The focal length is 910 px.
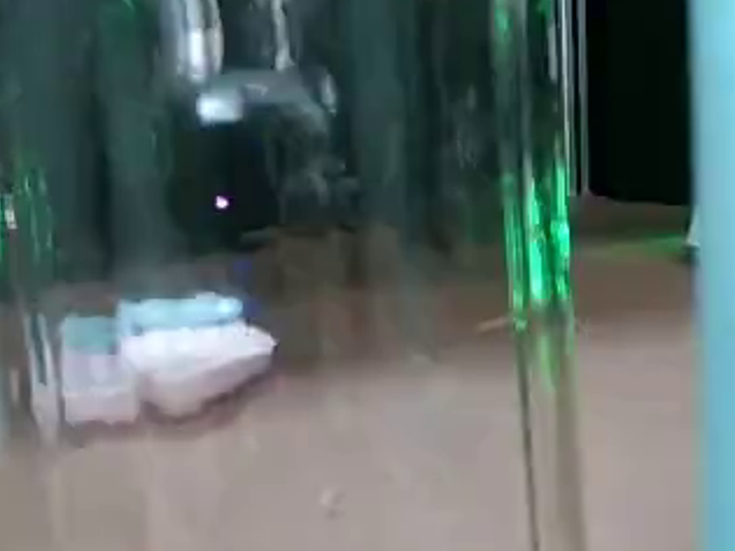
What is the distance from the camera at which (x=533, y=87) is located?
9.3 centimetres

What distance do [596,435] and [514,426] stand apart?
0.900 ft

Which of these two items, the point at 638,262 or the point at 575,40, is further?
the point at 575,40

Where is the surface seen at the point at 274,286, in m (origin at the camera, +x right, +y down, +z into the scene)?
(-0.009, 0.001, 0.088)

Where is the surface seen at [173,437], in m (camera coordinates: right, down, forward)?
(-0.019, 0.016, 0.086)

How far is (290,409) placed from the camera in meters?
0.093

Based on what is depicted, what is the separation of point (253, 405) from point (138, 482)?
0.044 ft

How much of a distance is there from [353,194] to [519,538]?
42mm

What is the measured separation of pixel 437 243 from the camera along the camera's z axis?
0.090 metres

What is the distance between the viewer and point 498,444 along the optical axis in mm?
95

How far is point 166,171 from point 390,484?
4.1cm

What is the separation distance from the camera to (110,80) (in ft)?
0.275

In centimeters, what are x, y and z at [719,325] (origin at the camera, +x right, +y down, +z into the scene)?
(3.6, 0.5, 9.0)

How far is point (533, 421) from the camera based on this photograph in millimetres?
104

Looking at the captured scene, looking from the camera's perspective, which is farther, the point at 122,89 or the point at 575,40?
the point at 575,40

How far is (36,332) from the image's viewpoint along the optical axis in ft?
0.277

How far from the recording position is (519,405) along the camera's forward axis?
0.094 meters

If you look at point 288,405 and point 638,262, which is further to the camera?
point 638,262

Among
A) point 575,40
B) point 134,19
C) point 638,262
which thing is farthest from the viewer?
point 575,40

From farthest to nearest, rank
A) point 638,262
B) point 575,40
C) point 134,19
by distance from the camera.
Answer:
point 575,40, point 638,262, point 134,19

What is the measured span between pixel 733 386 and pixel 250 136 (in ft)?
0.177

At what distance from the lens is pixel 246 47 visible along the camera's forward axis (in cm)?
8.5
